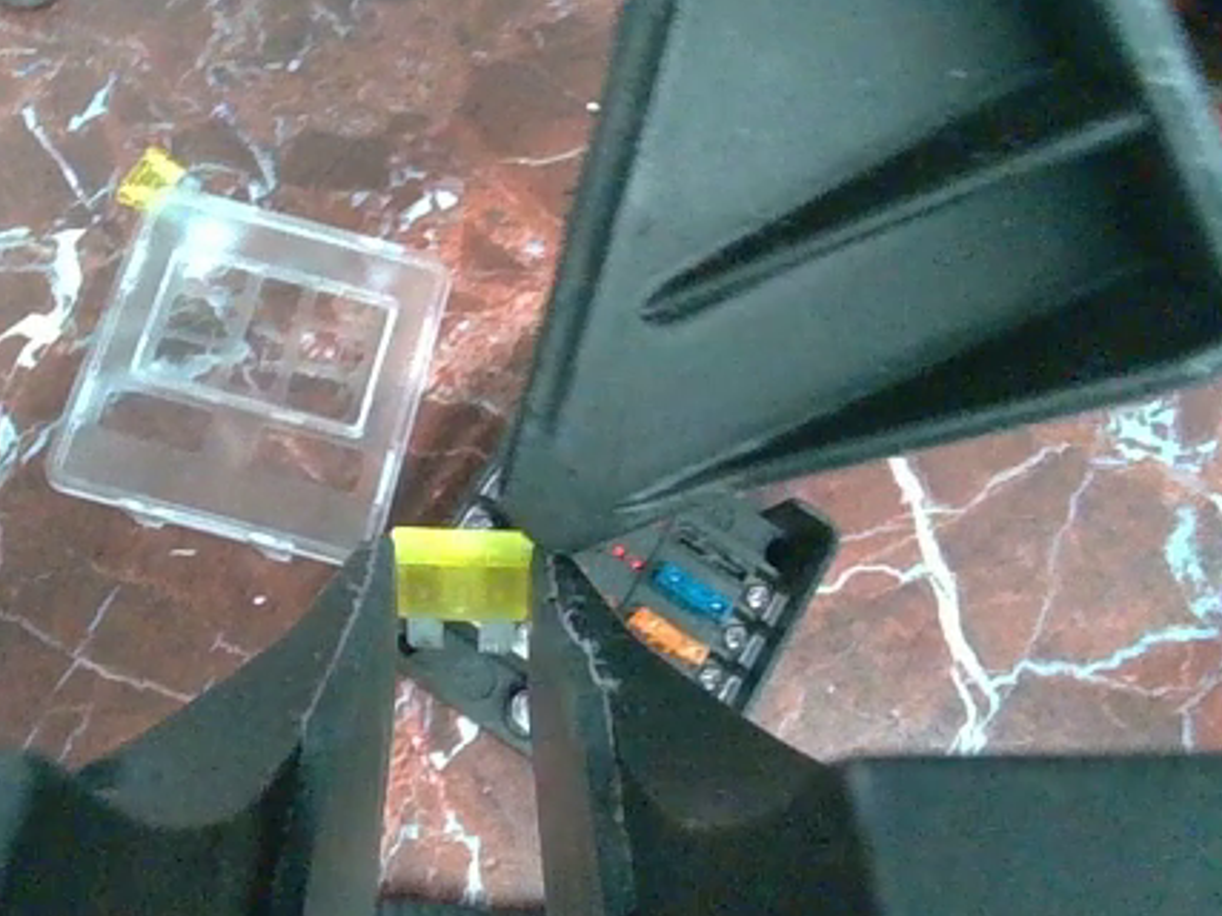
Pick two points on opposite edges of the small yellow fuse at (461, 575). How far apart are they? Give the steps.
Physical size ~ 1.2 cm
Edge pixels: (459, 622), (464, 530)
Apparent size = sqrt((464 - 459)**2 + (622 - 530)**2) = 92 px
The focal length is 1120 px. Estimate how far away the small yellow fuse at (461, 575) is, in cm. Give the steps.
Distance from the camera = focal length * physical size / apparent size = 1120 * 1.2 / 92 = 14.6 cm
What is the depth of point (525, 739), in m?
0.273
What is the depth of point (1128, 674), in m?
0.305
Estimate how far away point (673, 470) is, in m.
0.130
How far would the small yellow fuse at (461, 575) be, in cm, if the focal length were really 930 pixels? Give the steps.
Distance from the camera = focal length * physical size / apparent size = 930 * 1.2 / 92 = 12.1 cm
